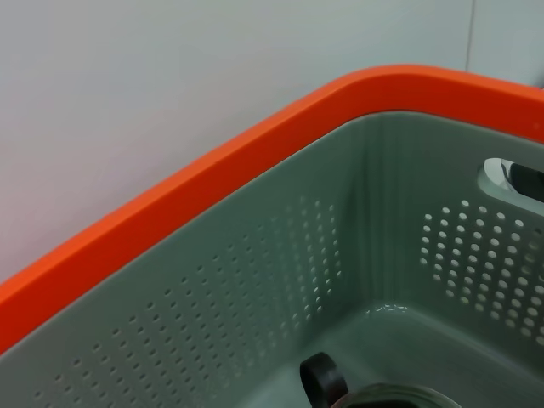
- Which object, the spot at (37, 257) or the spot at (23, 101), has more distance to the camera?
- the spot at (37, 257)
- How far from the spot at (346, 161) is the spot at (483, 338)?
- about 6.4 inches
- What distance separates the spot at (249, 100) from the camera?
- about 11.3 inches
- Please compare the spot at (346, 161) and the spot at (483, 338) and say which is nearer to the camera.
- the spot at (346, 161)
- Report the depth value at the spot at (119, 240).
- about 8.8 inches
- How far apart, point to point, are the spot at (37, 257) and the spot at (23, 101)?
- about 2.9 inches
